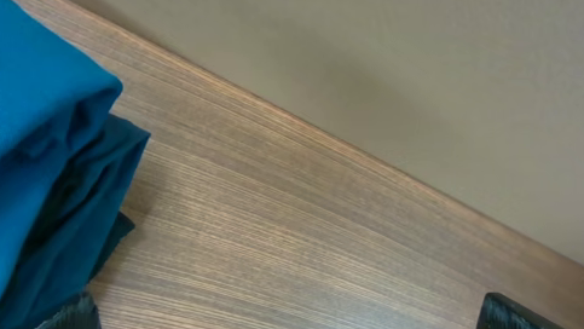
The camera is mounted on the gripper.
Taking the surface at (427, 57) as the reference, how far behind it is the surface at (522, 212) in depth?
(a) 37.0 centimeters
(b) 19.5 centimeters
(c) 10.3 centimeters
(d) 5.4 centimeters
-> (b)
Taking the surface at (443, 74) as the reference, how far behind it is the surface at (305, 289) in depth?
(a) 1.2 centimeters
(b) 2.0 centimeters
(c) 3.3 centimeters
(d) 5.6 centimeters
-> (d)
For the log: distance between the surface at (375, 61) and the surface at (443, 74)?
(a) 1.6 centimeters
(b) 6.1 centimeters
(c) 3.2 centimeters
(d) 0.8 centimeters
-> (b)
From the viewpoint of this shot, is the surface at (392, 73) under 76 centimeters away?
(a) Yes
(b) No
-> (a)
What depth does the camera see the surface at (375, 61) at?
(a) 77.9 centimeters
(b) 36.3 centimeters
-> (b)
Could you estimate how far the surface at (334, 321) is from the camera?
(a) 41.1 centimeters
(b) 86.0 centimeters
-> (a)
